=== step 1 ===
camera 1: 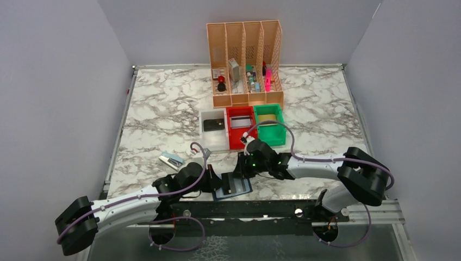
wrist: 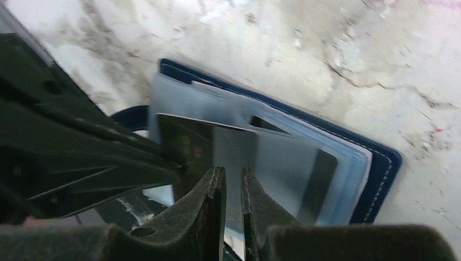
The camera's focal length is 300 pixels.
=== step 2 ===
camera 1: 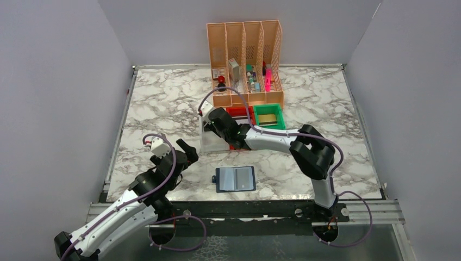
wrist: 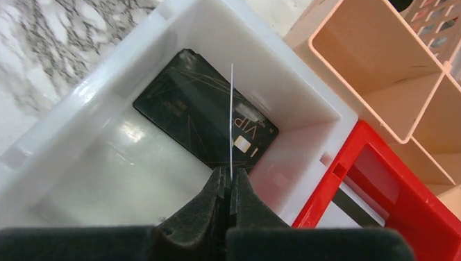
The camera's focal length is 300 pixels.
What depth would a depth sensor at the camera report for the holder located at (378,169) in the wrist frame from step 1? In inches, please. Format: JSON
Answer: {"answer_in": 5.3}
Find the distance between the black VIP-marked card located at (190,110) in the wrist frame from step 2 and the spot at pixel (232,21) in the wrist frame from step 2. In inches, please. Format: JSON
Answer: {"answer_in": 2.9}
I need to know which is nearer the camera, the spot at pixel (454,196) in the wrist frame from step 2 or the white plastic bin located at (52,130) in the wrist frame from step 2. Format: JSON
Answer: {"answer": "white plastic bin located at (52,130) in the wrist frame from step 2"}
